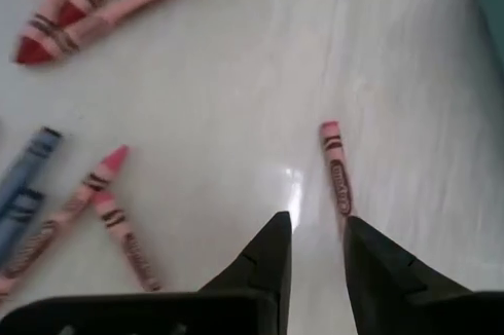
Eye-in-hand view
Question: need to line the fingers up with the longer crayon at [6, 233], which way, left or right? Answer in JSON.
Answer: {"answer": "left"}

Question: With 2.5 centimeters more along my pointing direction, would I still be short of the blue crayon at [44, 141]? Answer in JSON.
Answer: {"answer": true}

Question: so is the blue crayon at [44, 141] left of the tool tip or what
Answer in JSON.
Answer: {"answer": true}

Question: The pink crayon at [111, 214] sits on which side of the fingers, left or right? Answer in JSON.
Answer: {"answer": "left"}

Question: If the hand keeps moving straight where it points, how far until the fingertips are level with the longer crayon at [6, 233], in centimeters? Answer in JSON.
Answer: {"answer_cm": 3.2}

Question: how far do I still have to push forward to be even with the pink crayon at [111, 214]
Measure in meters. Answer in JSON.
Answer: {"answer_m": 0.050}

